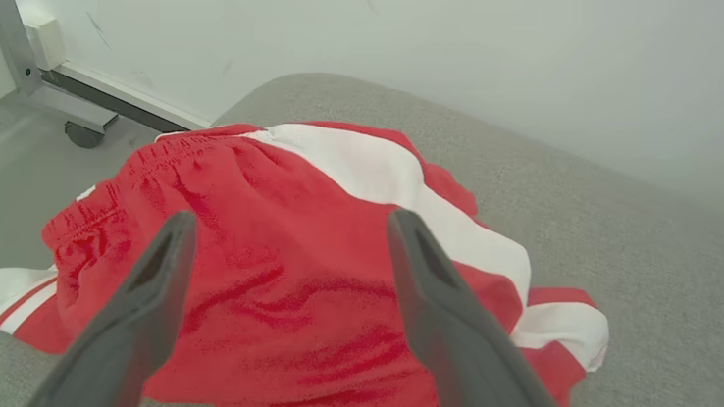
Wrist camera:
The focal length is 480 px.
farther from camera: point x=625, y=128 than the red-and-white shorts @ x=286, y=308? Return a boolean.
true
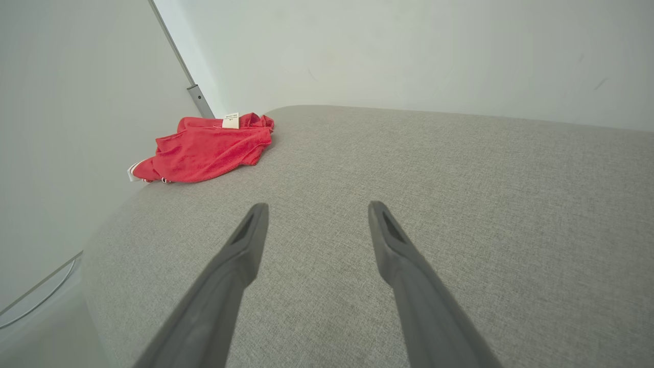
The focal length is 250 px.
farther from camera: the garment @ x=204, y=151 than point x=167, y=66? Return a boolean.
false
